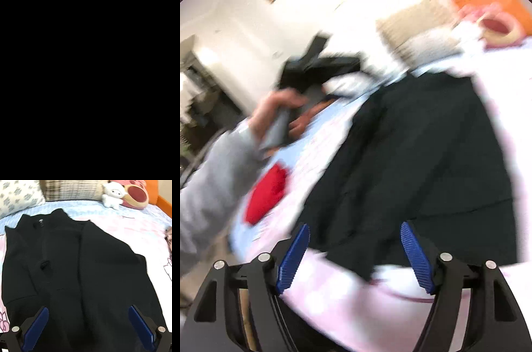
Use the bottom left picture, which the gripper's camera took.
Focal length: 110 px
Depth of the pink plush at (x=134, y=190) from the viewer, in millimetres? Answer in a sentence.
The distance between the lens and the pink plush at (x=134, y=190) is 495 mm.
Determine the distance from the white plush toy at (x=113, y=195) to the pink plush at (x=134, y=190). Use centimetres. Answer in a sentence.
The direct distance between the white plush toy at (x=113, y=195) and the pink plush at (x=134, y=190) works out to 15 cm.
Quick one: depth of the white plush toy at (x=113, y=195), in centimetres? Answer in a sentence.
From the lens, the white plush toy at (x=113, y=195) is about 50 cm away.
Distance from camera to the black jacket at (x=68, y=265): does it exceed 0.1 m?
Yes
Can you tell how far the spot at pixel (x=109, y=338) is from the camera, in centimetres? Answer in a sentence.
The distance between the lens and the spot at pixel (x=109, y=338) is 16 cm.
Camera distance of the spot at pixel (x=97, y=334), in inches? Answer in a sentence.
The distance between the lens and the spot at pixel (x=97, y=334) is 6 in.
